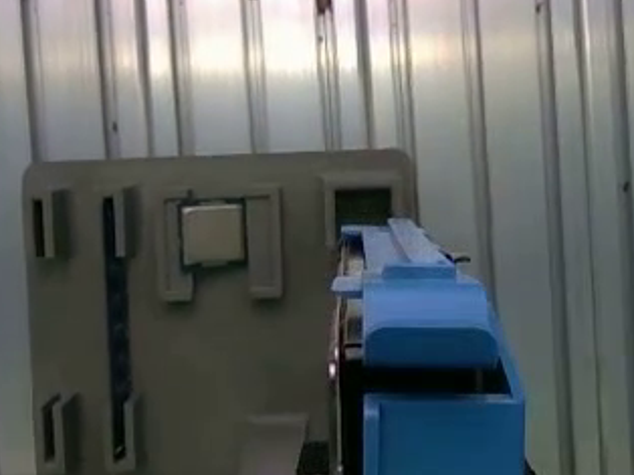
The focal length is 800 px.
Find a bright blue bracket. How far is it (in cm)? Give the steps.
Position in the image: (441, 453)
Edge pixels: (364, 419), (523, 404)
Apparent span = sqrt((523 - 364)^2 + (419 - 404)^2) = 160 px
Real span: about 2.1 cm
Depth = focal length * real span / apparent span = 800 * 2.1 / 160 = 10.5 cm
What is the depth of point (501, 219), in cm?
44.4
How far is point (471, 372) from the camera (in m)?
0.110
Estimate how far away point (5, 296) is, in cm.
43.6
